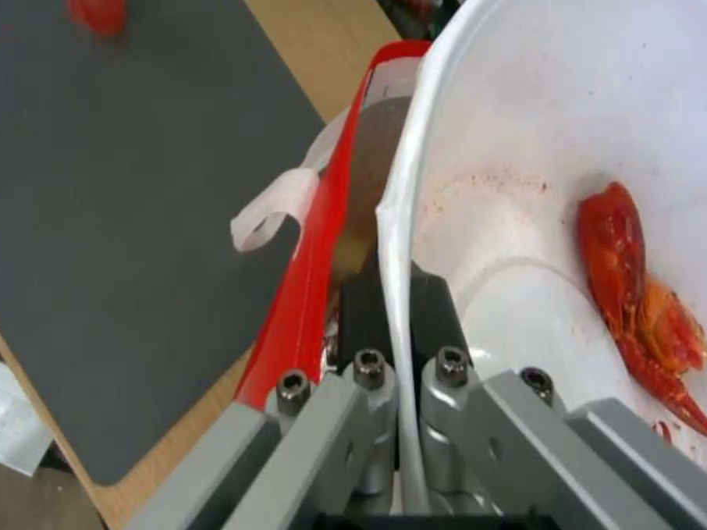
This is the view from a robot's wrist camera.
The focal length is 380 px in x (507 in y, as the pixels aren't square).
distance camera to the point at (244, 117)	19.1in
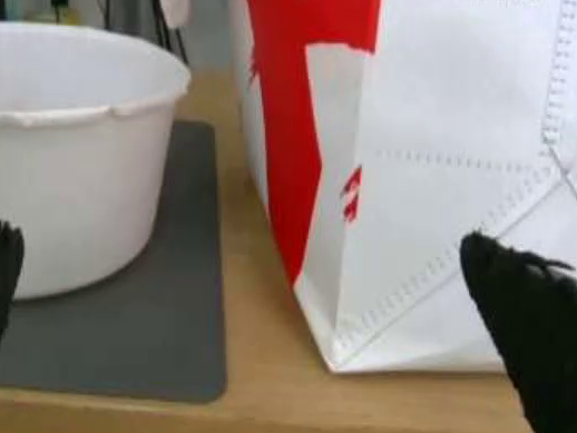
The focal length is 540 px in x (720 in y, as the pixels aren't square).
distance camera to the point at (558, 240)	11.9in
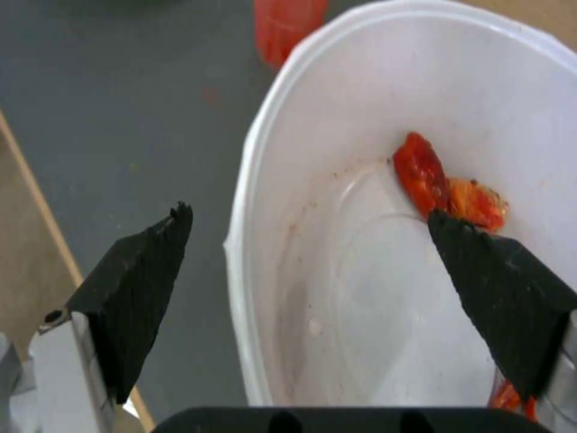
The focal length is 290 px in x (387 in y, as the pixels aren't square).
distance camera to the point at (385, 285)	7.8in
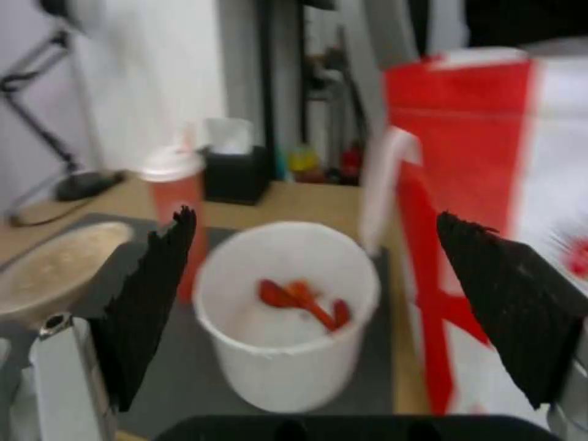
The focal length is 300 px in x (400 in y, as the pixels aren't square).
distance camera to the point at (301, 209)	30.2in
